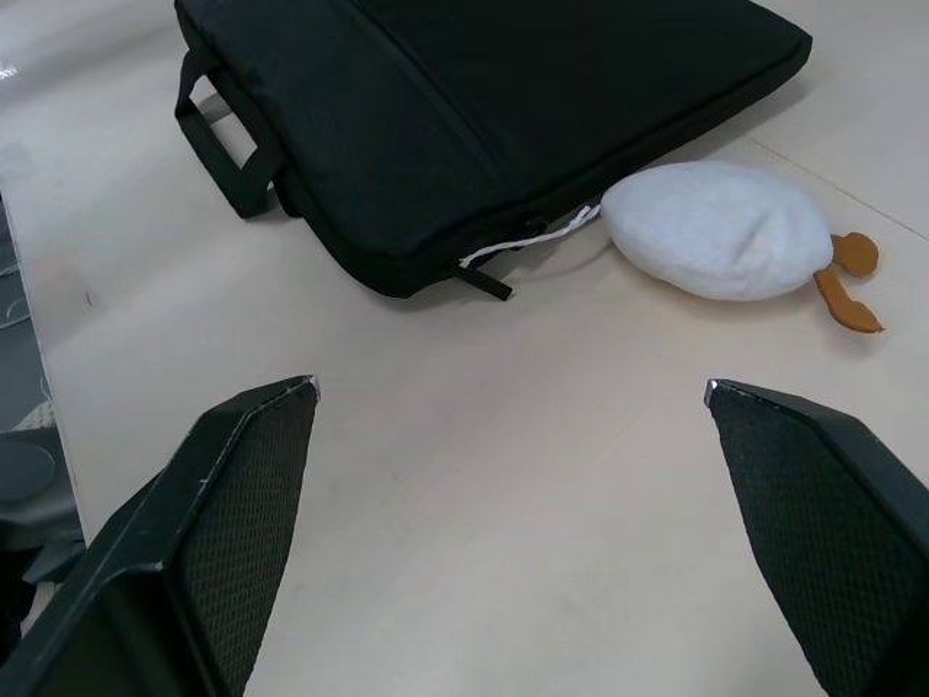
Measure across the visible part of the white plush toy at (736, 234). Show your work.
Actual size ≈ 12.6 cm
Edges: (601, 204), (876, 265)
Size in pixels = √((876 - 601)² + (265 - 204)²) = 282 px
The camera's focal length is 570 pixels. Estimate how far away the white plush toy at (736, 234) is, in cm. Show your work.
Depth = focal length × actual size / size in pixels = 570 × 12.6 / 282 = 25.5 cm
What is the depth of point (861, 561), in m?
0.06
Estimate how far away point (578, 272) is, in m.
0.28
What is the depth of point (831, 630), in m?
0.07
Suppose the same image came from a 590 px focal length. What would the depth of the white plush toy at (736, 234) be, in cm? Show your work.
Depth = focal length × actual size / size in pixels = 590 × 12.6 / 282 = 26.4 cm
